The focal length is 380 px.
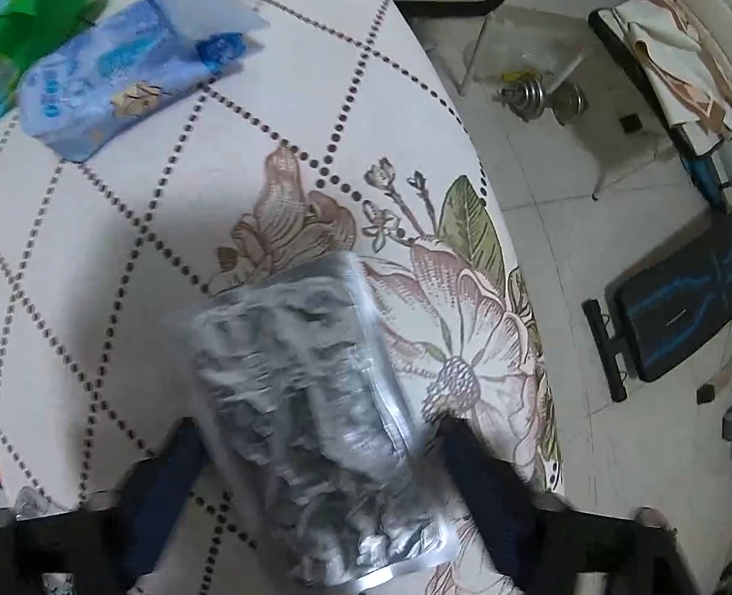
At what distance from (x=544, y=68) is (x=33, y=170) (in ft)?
3.902

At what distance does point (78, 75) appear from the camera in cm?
9.7

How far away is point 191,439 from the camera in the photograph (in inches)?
3.77

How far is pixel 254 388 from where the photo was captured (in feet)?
0.362

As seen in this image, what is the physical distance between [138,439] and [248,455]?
0.040 meters

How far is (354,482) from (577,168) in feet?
3.954

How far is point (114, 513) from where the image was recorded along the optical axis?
57mm

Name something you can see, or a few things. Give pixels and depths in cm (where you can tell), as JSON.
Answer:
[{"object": "crinkled silver foil bag", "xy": [321, 423], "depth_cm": 11.0}, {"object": "smaller pale blue packet", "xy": [122, 70], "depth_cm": 10.3}, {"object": "folding chair", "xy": [711, 51]}]

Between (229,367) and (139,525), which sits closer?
(139,525)

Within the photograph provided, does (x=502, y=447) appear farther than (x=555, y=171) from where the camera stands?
No

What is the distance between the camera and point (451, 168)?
0.132 metres

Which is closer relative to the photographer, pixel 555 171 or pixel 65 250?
pixel 65 250

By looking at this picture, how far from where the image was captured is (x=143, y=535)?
0.059 m

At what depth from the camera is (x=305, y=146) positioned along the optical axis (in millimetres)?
126

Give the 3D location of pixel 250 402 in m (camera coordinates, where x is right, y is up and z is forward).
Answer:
(-0.035, -0.032, 0.110)

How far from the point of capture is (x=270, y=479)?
10.7cm

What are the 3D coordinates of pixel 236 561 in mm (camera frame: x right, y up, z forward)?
(-43, -92, 104)
